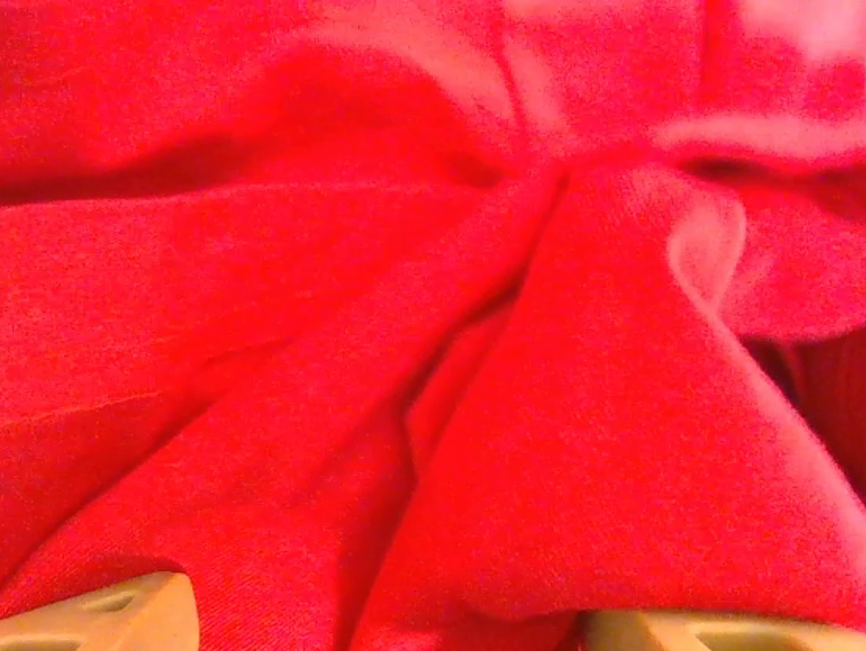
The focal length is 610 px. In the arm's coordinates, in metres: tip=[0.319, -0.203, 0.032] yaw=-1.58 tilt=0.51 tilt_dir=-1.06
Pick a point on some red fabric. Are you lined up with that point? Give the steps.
Red fabric: at (394, 320)
Spot straight below the gripper: (381, 594)
Offset right in the image ≈ 0.000 m
Offset up in the image ≈ 0.043 m
Image right, in the arm's axes = (cos(yaw), sin(yaw)) = (cos(-1.58), sin(-1.58)) = (-0.009, -1.000)
Image up, in the arm's axes = (-sin(yaw), cos(yaw)) = (1.000, -0.009)
Move = offset right × image right + offset up × image up = 0.000 × (-0.009, -1.000) + 0.043 × (1.000, -0.009) = (0.043, 0.000) m
Target = tip + move = (0.319, -0.203) + (0.043, 0.000) = (0.362, -0.203) m
Distance to move = √(0.043² + 0.000²) = 0.043 m
Lined up (within 0.02 m)? 0.043 ≥ 0.02, so no
